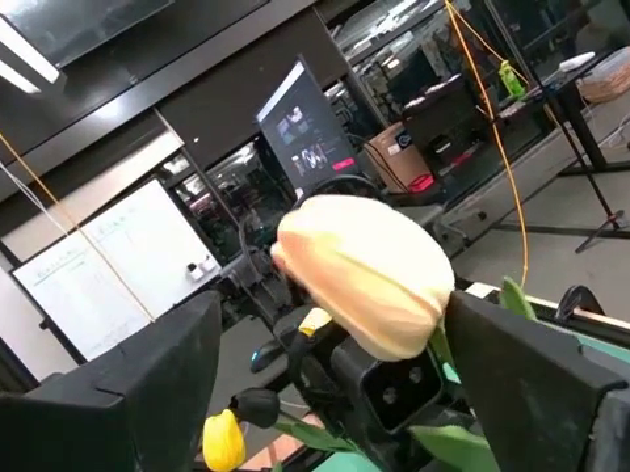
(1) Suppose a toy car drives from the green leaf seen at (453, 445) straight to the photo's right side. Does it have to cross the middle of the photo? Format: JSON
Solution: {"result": "no"}
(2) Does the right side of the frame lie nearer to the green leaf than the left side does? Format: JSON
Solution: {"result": "yes"}
